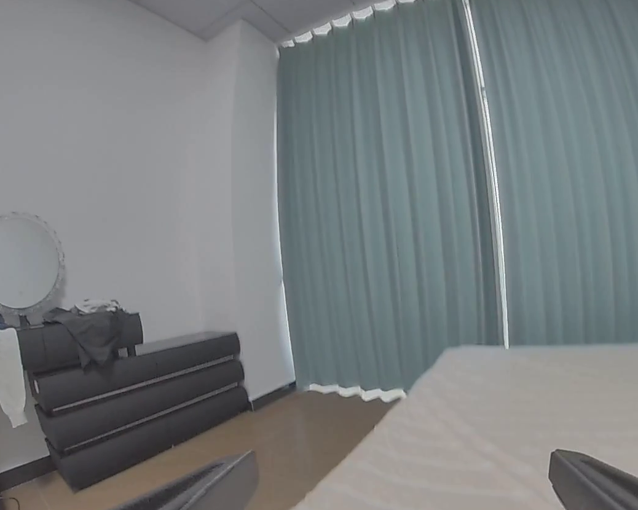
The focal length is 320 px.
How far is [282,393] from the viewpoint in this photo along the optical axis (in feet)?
7.363

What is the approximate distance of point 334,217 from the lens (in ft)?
7.381

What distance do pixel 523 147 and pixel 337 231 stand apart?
51.65 inches

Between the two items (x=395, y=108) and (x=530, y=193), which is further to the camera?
(x=395, y=108)

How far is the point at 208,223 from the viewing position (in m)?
2.261

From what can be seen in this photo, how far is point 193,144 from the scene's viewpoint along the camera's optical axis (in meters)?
2.420

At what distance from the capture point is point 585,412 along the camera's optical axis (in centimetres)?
53.7

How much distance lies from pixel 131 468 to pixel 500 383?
5.714ft

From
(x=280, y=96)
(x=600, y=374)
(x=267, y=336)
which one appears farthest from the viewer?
(x=280, y=96)

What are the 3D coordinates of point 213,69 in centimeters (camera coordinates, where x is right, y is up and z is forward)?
(-88.1, 146.3, 241.2)

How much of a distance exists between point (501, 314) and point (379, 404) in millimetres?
973

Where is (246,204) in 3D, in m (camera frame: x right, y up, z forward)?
(-0.511, 0.350, 2.282)

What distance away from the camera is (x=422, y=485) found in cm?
44.7

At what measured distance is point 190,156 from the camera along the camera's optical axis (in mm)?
2392

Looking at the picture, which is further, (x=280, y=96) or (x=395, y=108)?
(x=280, y=96)

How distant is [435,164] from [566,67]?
1.037 metres

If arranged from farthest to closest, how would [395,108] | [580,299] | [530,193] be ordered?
1. [395,108]
2. [530,193]
3. [580,299]

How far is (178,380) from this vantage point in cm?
170.8

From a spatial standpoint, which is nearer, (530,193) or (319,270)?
(530,193)

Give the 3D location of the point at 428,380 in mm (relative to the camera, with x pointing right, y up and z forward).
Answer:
(366, -435, 1003)

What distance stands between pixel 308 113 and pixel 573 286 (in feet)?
7.205

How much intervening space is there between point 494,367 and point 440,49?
2.016 m

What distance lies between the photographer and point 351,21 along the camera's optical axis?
7.498 ft
